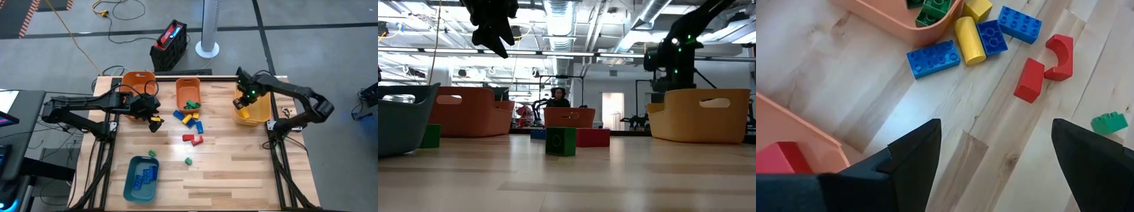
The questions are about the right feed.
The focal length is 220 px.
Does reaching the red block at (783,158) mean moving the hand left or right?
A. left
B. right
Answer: A
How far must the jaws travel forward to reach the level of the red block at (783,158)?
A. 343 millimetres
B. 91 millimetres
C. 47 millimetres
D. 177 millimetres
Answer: B
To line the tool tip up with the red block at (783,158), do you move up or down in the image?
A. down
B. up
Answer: A
